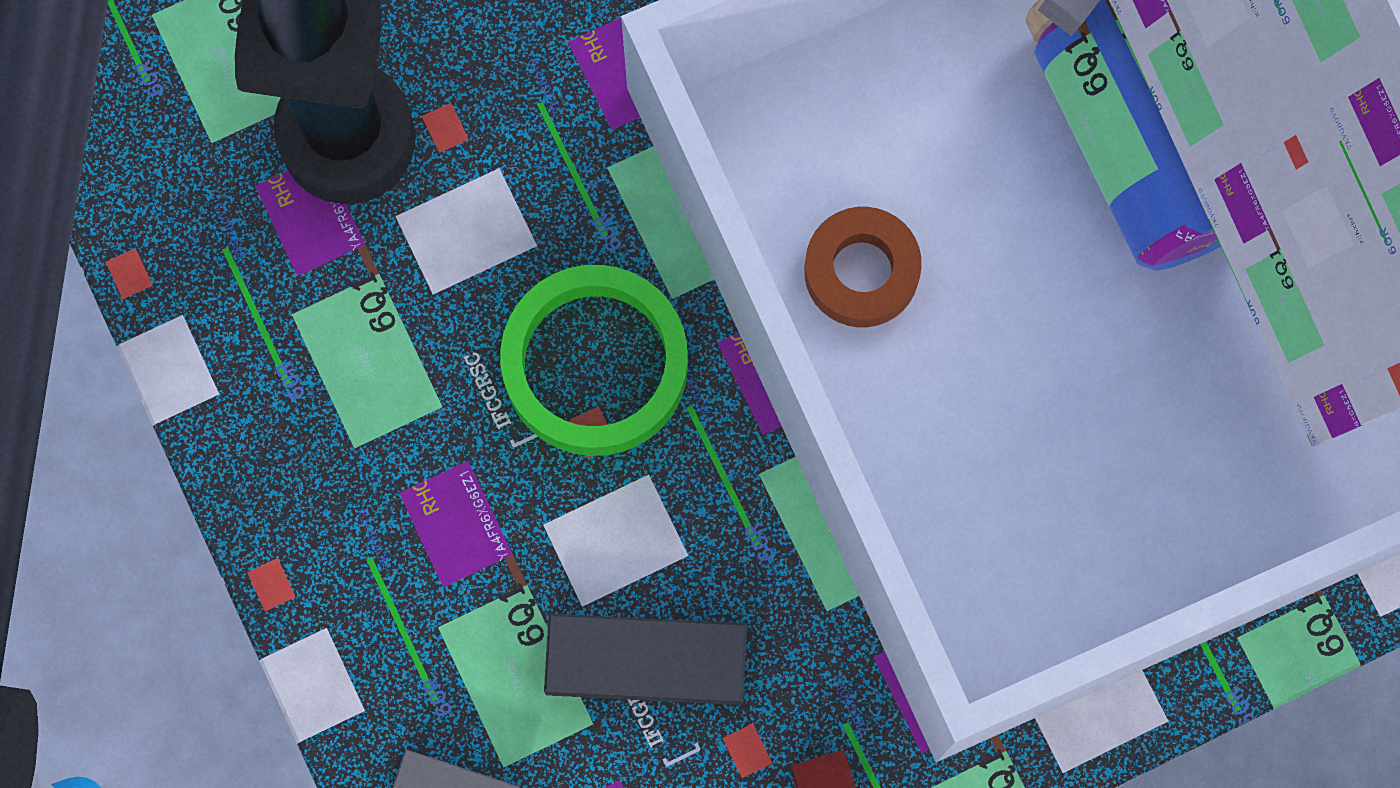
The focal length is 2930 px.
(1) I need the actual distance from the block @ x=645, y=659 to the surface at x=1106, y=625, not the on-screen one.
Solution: 0.24 metres
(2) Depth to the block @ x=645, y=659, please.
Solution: 1.51 metres
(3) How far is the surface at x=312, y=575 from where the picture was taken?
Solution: 1.54 metres
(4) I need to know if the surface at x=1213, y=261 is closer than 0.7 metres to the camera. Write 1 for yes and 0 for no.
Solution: 0
